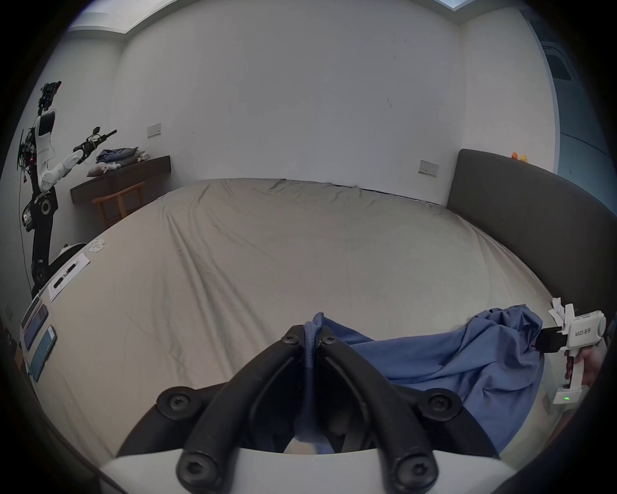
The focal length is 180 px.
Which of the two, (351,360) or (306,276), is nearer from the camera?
(351,360)

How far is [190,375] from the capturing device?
171mm

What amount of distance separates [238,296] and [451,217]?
1.212 meters

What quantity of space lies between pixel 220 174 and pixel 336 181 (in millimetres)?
836

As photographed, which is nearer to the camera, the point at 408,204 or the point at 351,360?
the point at 351,360

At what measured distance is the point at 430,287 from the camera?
0.365 metres

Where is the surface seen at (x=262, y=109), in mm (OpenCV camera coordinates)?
(-299, -896, 941)

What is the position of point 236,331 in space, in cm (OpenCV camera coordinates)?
(-11.0, 12.7, 24.6)

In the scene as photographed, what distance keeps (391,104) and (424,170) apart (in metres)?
0.535

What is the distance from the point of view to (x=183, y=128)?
0.965 m

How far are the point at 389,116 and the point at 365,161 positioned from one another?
37.1 centimetres

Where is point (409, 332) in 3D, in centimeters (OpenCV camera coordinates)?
(17.4, 14.5, 26.3)

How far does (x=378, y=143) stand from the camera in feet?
3.406

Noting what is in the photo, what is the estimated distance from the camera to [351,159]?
1.107 m

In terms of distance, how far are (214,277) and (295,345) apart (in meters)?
0.319

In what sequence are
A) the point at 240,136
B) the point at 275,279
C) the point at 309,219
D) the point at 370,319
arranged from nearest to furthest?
1. the point at 370,319
2. the point at 275,279
3. the point at 309,219
4. the point at 240,136

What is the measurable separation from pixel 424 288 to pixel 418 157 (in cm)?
113.9

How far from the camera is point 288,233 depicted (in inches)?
20.91

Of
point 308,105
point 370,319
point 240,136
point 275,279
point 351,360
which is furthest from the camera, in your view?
point 240,136

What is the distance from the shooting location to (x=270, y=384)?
57 millimetres

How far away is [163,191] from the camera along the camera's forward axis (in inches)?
47.84

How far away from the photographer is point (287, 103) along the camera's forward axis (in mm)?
924
